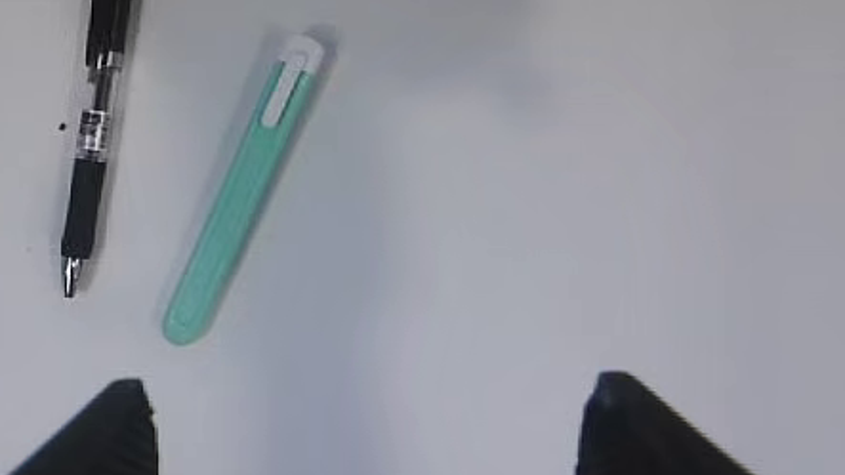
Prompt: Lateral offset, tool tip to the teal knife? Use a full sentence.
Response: The arm's lateral step to align the jaws with the teal knife is 1.6 inches to the left.

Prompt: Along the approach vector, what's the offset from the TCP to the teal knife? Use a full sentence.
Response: Measured along the approach axis, the fingertips are short of the teal knife by 8.8 inches.

